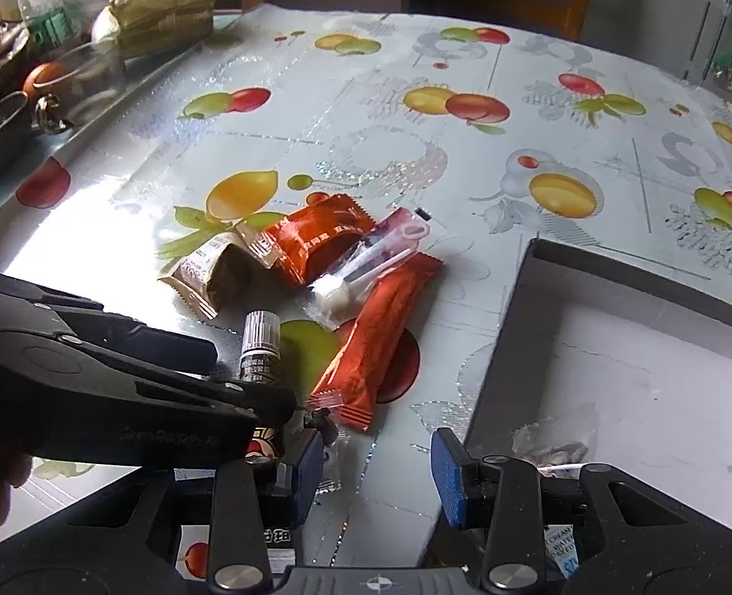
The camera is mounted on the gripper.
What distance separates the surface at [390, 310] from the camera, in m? 0.255 meters
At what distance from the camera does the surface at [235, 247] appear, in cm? 25.8 centimeters
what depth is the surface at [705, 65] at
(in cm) 96.9 centimeters
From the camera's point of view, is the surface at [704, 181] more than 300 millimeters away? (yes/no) yes
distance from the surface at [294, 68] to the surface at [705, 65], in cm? 125.6 centimeters
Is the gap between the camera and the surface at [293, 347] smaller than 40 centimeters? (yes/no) yes
